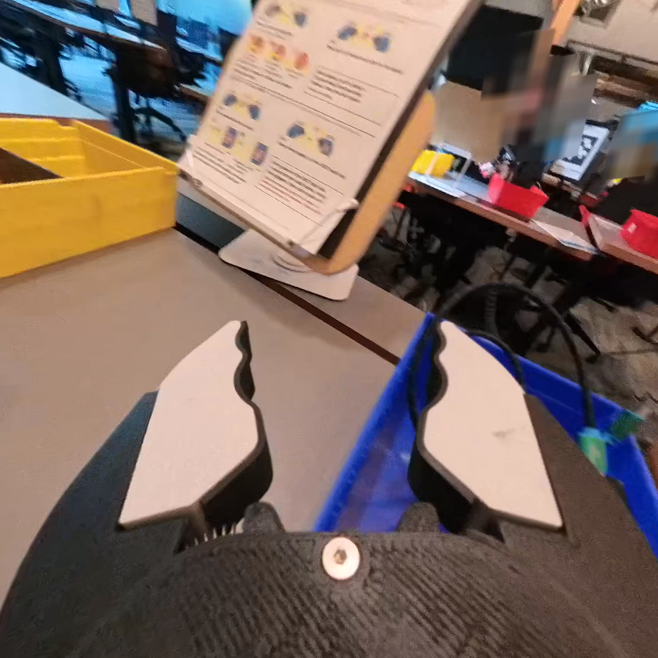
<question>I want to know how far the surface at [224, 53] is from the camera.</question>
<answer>about 3653 millimetres</answer>
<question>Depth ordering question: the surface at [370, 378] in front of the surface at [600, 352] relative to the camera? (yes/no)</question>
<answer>yes</answer>
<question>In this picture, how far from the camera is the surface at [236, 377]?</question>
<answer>about 94 millimetres</answer>
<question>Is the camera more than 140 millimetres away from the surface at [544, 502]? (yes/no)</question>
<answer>no</answer>
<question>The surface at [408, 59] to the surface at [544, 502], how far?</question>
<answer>about 455 millimetres</answer>
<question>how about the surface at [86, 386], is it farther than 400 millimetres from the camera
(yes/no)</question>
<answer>no</answer>
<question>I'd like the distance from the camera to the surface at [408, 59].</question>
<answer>about 361 millimetres</answer>
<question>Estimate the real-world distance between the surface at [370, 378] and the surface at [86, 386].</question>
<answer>about 295 millimetres</answer>
